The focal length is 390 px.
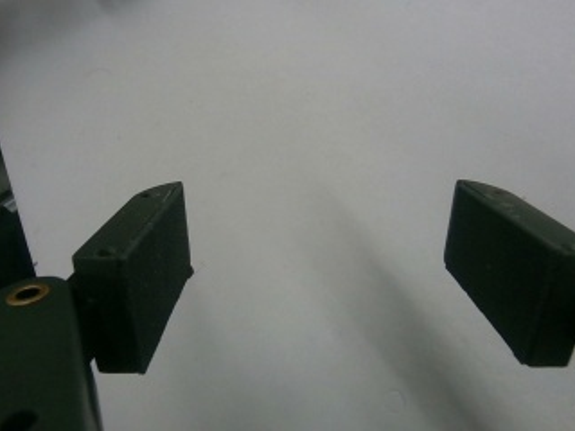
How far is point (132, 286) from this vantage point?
71mm

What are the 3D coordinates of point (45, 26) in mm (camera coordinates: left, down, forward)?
(201, -158, 324)

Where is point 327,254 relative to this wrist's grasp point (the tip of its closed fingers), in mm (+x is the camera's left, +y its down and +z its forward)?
(-7, 9, 45)

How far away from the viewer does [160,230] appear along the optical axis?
86 mm

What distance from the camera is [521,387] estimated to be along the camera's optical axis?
118 mm

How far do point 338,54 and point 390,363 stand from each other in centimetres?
16.4

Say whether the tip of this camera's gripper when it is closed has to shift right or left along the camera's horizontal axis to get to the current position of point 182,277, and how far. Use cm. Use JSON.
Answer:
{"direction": "left", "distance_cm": 3.6}

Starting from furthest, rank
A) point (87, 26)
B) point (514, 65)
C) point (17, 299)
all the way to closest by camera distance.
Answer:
point (87, 26)
point (514, 65)
point (17, 299)

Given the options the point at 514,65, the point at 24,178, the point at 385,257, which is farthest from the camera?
the point at 24,178

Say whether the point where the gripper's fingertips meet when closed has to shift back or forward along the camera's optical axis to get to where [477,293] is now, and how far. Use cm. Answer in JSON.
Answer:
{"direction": "back", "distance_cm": 2.0}

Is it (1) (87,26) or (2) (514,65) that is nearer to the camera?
(2) (514,65)

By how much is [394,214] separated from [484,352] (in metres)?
0.06

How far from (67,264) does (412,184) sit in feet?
0.54

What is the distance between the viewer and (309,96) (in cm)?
20.6

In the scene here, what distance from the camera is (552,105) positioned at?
0.548ft

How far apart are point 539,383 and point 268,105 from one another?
168 millimetres

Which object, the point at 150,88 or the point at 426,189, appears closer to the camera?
the point at 426,189

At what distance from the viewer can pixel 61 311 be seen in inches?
2.52

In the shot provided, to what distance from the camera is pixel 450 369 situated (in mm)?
126

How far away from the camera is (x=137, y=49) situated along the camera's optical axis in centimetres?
27.1

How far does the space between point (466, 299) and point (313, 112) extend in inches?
4.52

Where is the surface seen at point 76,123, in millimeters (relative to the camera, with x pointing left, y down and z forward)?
(132, -58, 245)

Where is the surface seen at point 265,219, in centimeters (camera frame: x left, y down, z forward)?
(1.0, 0.2, 17.3)

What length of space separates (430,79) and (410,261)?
98 mm

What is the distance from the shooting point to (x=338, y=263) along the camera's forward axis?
154 millimetres

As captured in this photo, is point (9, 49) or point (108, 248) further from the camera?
point (9, 49)

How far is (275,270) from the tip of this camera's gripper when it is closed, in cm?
5.2
